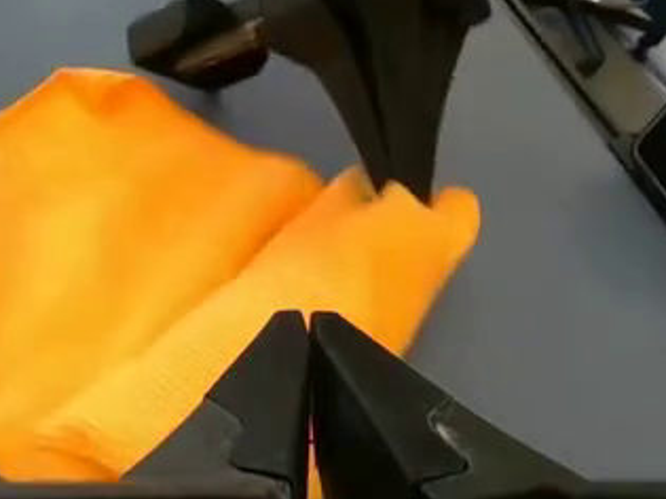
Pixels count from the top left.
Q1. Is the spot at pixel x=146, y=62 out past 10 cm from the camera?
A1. yes

